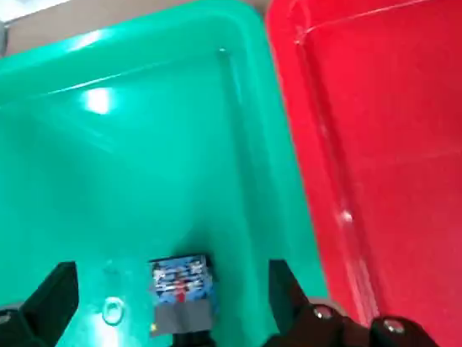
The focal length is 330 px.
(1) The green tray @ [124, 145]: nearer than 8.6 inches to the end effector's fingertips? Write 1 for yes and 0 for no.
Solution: 1
